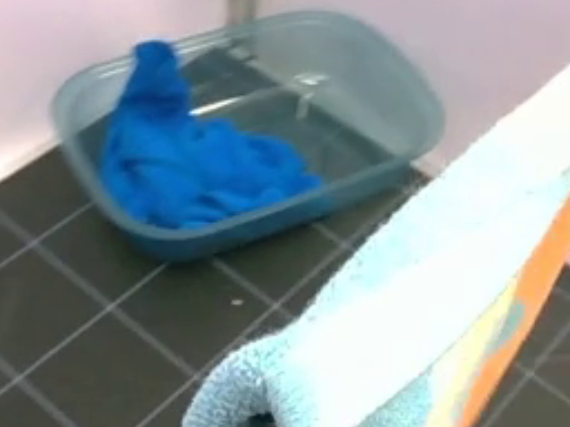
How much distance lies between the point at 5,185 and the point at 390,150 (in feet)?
1.306

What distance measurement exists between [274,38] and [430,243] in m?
0.920

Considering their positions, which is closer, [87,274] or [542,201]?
[542,201]

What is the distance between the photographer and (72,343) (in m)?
0.765

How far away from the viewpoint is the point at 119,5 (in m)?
0.934

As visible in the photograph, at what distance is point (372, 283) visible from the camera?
132mm

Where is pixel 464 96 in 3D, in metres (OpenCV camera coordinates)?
(0.189, -0.121, 0.932)

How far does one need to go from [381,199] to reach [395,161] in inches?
2.25

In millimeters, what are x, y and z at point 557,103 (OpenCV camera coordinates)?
(51, -20, 164)

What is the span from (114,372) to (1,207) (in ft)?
0.735

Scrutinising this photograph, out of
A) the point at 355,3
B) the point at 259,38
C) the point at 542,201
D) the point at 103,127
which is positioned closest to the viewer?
the point at 542,201

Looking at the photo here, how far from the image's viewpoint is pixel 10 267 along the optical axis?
0.817 m

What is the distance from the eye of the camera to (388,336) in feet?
0.402

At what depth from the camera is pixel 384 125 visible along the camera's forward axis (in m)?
0.959

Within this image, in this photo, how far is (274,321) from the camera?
79.7cm

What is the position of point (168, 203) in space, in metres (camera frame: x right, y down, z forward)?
(-0.107, -0.008, 0.815)

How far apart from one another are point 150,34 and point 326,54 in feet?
0.641

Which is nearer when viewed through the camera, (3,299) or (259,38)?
(3,299)

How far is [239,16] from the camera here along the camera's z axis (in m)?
1.086

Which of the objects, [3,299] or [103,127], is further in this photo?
[103,127]

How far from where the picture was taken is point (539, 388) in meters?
0.768

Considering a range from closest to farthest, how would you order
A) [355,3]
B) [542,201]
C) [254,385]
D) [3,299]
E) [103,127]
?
[254,385], [542,201], [3,299], [103,127], [355,3]

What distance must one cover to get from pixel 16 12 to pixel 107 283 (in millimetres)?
262
